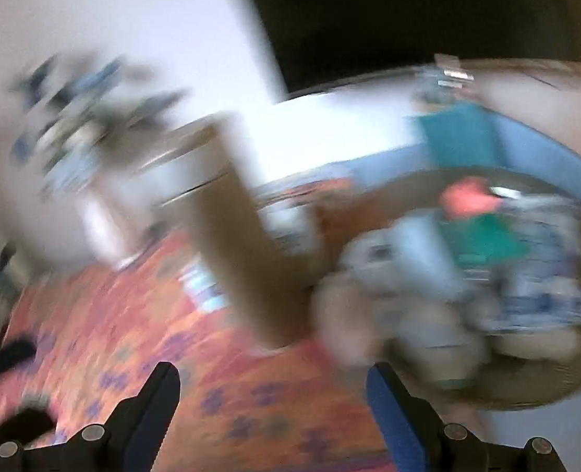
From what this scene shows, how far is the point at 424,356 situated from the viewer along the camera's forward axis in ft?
0.571

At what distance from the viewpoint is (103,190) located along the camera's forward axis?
1.539 ft

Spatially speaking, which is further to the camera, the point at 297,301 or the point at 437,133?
the point at 437,133

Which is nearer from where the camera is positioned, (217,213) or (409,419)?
(409,419)

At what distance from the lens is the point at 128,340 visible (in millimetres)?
354

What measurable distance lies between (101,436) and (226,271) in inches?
6.94

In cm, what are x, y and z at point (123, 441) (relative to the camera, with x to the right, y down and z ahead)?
(-4.0, 4.8, 5.7)

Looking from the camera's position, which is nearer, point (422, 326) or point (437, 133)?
point (422, 326)

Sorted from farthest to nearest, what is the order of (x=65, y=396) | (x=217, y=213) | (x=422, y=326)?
(x=65, y=396)
(x=217, y=213)
(x=422, y=326)

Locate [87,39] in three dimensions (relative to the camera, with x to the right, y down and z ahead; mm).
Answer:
(-344, -370, 409)

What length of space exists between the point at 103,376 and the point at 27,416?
277mm

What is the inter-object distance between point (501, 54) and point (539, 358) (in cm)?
47.2

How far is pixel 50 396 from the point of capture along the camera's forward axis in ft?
0.997

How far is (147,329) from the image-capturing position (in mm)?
360

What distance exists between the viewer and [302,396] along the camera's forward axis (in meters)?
0.234

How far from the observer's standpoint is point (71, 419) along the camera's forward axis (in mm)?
266

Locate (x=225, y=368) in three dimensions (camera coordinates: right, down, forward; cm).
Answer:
(-6.1, 12.4, 27.8)

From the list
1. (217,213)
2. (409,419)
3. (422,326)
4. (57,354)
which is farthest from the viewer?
(57,354)

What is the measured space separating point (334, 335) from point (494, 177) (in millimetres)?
263

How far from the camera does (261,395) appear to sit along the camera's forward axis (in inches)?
9.61

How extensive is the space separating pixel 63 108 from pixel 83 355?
16.84 inches

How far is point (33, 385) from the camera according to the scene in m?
0.329

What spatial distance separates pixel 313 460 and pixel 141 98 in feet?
1.900
